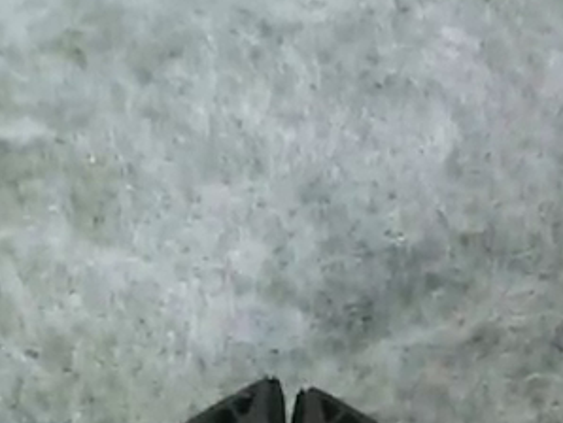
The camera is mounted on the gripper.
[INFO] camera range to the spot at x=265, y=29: 5.8 inches
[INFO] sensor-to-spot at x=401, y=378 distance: 5.7 inches
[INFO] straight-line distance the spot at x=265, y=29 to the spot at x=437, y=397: 2.7 inches
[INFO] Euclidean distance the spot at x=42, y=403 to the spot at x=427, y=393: 2.6 inches
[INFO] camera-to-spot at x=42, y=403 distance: 5.6 inches
